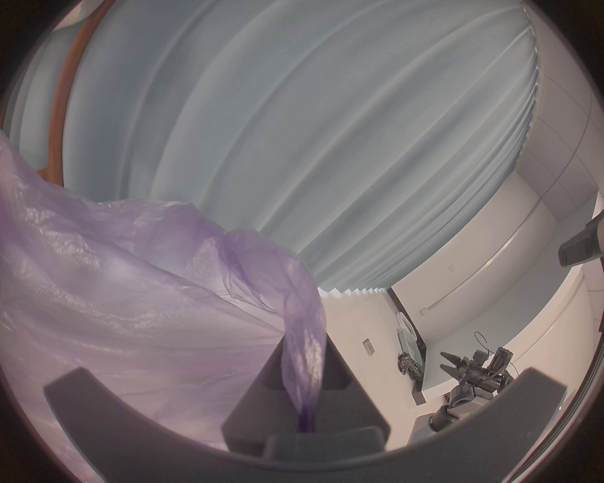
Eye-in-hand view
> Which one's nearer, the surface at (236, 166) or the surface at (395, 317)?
The surface at (236, 166).
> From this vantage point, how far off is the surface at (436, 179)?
~53.0cm.
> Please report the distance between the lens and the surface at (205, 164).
~24.0cm.
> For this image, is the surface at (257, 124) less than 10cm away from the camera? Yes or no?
No.
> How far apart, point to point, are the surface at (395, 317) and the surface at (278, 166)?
~214.7cm.
